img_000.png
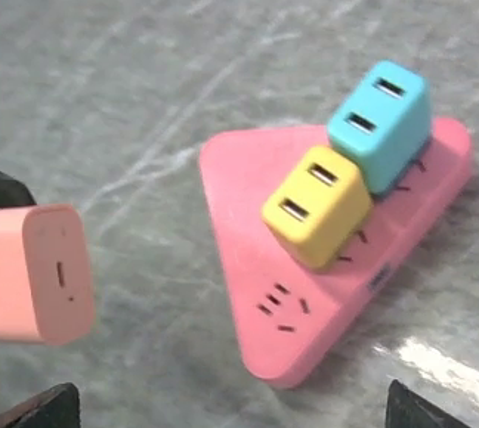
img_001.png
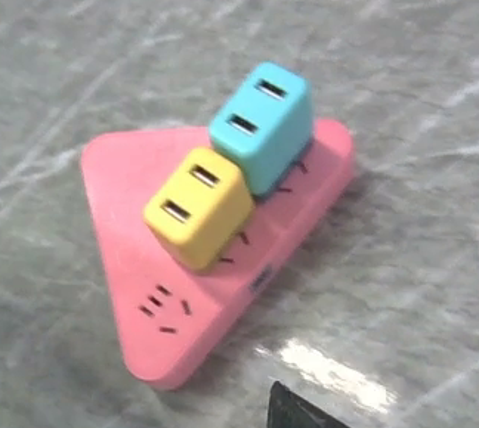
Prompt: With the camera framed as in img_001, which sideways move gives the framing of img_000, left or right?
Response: left

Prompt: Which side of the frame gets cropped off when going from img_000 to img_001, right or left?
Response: left

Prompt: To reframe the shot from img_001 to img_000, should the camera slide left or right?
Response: left

